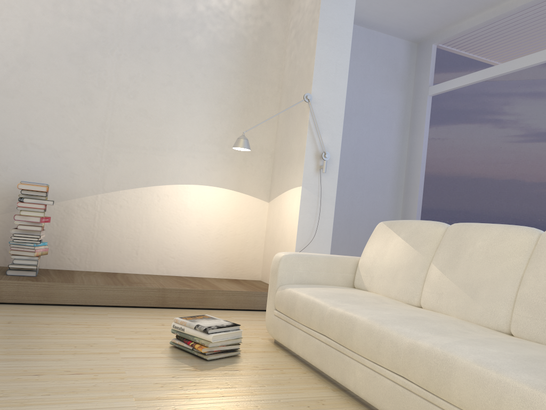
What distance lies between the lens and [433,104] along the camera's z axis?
9.87m

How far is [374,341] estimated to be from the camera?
6.51 feet

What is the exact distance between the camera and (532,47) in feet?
21.2

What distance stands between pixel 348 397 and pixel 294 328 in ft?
2.08

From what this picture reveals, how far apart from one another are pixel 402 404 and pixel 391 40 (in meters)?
5.97

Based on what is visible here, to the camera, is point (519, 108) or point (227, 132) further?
point (519, 108)

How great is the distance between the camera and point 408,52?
22.6 feet

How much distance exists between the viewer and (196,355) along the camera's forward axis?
2530 mm

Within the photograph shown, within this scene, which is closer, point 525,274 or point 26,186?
point 525,274

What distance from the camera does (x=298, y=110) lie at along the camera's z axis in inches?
171

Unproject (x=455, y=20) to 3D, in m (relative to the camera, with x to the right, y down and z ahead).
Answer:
(2.35, -2.37, 6.09)

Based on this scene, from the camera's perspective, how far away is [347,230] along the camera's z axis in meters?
6.50

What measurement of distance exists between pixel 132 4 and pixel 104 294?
2562 millimetres

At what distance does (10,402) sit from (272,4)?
13.8 ft

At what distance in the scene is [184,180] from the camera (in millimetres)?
4418

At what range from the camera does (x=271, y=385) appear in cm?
219

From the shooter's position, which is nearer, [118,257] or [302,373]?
[302,373]

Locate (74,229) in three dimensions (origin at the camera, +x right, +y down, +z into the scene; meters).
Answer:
(-1.70, 0.21, 4.05)

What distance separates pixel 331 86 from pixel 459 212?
627 centimetres

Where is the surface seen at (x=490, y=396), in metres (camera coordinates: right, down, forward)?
(0.66, 0.58, 1.43)

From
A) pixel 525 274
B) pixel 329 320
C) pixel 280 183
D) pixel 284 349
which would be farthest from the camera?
pixel 280 183

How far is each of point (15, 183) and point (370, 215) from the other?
14.6ft

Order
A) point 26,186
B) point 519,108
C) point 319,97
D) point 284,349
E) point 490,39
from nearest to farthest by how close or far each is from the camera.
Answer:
point 284,349 → point 26,186 → point 319,97 → point 490,39 → point 519,108
